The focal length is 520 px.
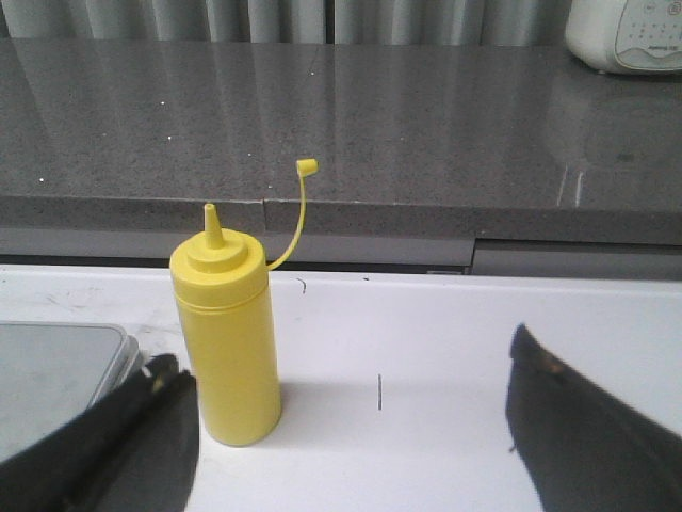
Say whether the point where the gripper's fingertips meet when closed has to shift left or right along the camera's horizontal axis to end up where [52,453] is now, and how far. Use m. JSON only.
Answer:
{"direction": "left", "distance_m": 0.043}

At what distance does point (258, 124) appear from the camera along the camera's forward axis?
700 millimetres

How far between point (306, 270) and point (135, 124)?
1.027ft

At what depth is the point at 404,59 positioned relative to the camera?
95.2 cm

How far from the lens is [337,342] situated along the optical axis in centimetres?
50.1

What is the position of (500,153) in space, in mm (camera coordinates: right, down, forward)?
(195, -109, 633)

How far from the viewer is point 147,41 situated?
1.034 metres

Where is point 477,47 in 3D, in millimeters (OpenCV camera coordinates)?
(271, -378, 1020)

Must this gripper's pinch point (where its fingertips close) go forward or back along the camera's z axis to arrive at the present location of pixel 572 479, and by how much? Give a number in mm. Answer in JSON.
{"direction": "back", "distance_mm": 30}

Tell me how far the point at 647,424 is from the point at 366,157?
0.555 metres

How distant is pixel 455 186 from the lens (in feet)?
1.853

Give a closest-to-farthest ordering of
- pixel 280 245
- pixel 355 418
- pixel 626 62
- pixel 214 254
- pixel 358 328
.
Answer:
1. pixel 214 254
2. pixel 355 418
3. pixel 358 328
4. pixel 280 245
5. pixel 626 62

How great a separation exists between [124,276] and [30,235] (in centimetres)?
11.1

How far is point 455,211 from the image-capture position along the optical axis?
0.534 meters

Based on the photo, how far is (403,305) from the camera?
0.546 metres

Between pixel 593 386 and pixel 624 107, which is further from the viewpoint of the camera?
pixel 624 107

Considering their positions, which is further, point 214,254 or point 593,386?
point 214,254

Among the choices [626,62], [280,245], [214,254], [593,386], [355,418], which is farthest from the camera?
[626,62]

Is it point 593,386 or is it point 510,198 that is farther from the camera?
point 510,198

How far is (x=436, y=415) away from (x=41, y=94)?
2.389 ft

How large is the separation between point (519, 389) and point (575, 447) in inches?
0.86

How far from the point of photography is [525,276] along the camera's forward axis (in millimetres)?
588

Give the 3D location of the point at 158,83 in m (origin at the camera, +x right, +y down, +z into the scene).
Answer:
(-0.283, -0.252, 0.831)

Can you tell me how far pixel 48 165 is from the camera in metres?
0.598

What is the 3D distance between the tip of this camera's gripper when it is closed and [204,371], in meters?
0.270

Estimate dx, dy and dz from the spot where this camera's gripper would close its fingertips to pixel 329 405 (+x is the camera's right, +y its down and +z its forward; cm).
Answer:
(-1.0, 10.4, 32.5)

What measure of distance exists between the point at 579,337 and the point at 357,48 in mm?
709
